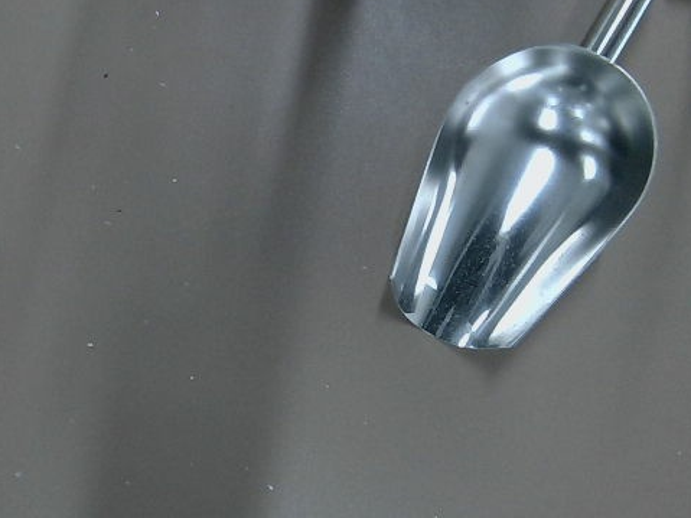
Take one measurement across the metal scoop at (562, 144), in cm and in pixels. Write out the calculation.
Actual size ≈ 9.7 cm
Edges: (476, 75), (639, 205)
Size in the image = √((639 − 476)² + (205 − 75)²) = 208 px
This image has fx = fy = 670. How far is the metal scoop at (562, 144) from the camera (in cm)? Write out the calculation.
Distance = focal length × actual size ÷ size in the image = 670 × 9.7 ÷ 208 = 31.2 cm
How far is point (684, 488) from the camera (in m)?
0.336
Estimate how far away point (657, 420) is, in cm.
33.9
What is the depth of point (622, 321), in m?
0.343
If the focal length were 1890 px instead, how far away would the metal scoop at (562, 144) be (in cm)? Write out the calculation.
Distance = focal length × actual size ÷ size in the image = 1890 × 9.7 ÷ 208 = 88.1 cm
